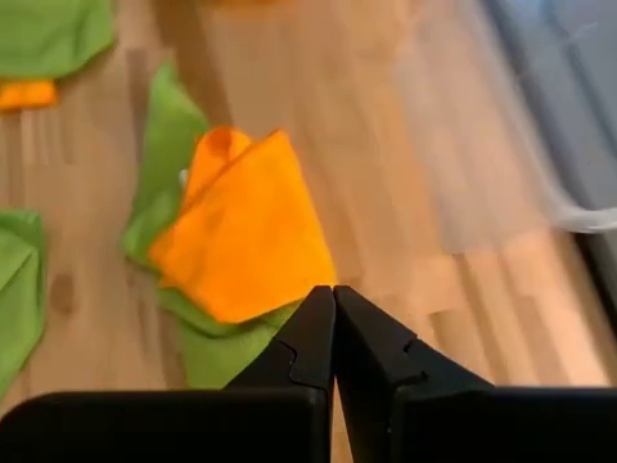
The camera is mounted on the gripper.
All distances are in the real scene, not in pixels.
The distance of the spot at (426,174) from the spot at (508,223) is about 96 mm.
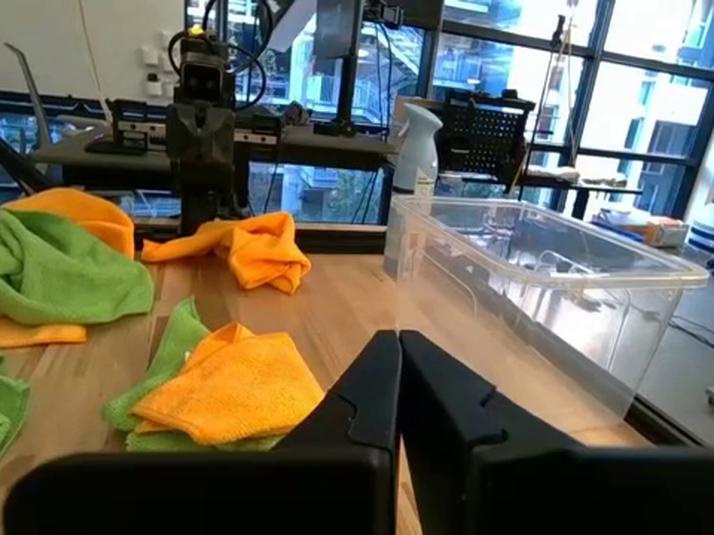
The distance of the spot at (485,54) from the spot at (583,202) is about 1567 mm.
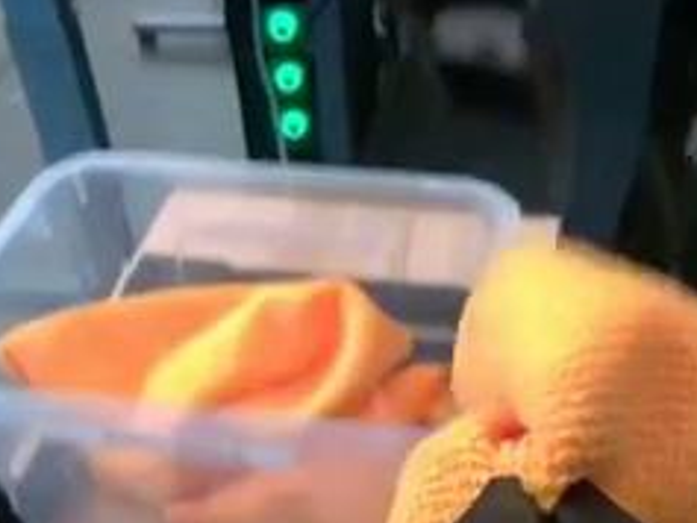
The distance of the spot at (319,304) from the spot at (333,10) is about 1490 mm.
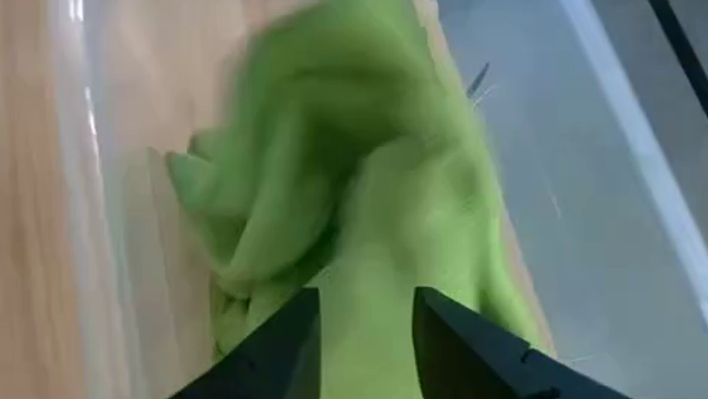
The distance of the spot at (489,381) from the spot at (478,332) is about 14 mm.
